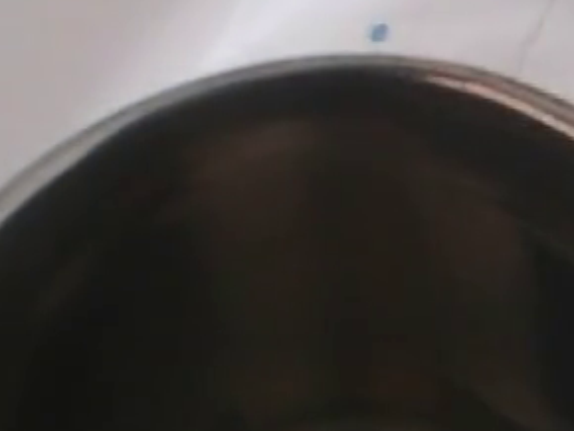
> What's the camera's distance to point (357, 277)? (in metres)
It's roughly 0.110 metres from the lens.
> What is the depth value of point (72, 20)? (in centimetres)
Depth: 51.0 centimetres.
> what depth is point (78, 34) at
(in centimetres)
About 51.1 centimetres.
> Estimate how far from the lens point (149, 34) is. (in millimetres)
Looks like 516 millimetres.
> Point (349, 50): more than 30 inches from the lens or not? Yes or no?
No
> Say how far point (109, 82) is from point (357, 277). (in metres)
Somewhere around 0.427 metres.
